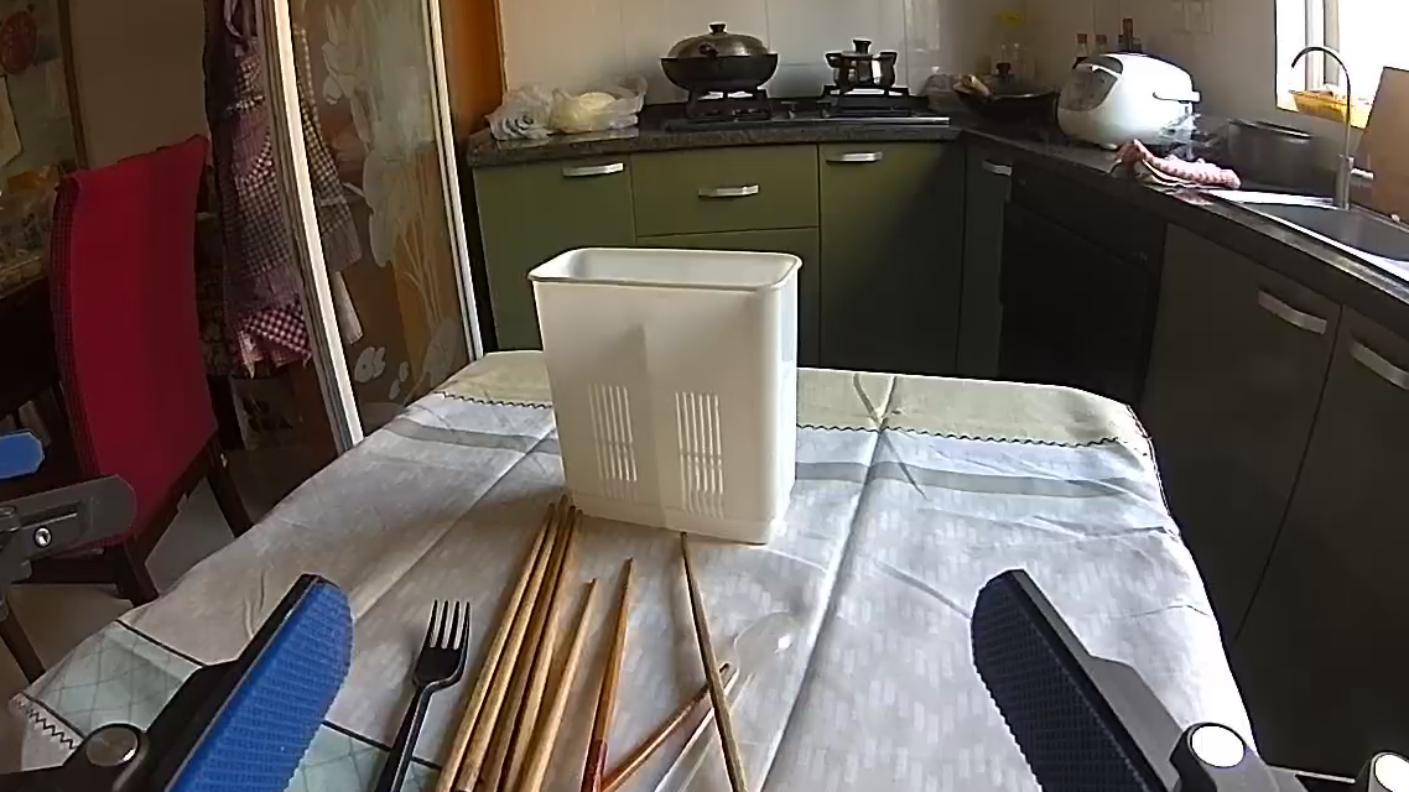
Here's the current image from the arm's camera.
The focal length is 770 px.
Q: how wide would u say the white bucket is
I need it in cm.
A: 14.0
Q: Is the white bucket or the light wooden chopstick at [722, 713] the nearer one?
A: light wooden chopstick
